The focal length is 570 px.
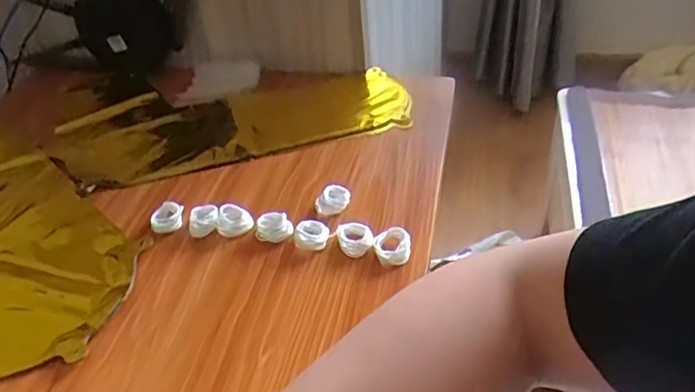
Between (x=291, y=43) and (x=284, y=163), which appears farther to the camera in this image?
(x=291, y=43)

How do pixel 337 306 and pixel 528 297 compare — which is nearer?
pixel 528 297

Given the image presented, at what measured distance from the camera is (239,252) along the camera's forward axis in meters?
0.47

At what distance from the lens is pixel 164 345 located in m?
0.40

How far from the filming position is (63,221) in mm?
513

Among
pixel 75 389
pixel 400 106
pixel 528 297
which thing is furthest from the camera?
pixel 400 106

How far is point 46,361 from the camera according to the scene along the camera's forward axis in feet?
1.29

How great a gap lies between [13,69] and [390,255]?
1.921 feet

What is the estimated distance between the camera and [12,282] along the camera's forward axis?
46.1cm

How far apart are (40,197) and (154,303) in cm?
20.1

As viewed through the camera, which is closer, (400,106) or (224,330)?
(224,330)

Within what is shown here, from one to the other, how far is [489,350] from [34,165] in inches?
18.46

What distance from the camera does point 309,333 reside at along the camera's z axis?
0.40 meters

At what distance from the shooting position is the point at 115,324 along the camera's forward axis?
0.41 m

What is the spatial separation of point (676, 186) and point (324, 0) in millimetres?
850

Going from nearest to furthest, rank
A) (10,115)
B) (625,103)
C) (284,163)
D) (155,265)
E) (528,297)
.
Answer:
(528,297) → (155,265) → (284,163) → (10,115) → (625,103)

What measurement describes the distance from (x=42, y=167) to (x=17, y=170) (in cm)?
2.7

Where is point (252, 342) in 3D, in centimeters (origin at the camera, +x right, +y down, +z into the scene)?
(-6.6, 10.2, 39.4)

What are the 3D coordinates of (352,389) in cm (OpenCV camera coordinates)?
(0.3, 10.3, 30.2)

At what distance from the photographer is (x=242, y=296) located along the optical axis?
16.77 inches

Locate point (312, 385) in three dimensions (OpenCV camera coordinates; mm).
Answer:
(-18, 100, 300)

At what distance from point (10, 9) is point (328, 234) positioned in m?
0.53

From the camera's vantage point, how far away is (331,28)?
0.64 m
